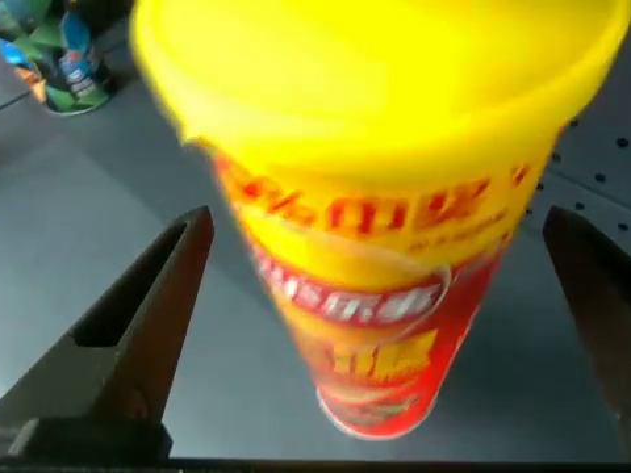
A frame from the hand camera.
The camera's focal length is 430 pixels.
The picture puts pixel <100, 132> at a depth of 386 mm.
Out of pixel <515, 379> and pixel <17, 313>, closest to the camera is pixel <515, 379>.
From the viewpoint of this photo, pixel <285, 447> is 220 mm away.
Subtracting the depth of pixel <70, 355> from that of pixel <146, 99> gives 332 mm.
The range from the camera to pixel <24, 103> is 419 mm.
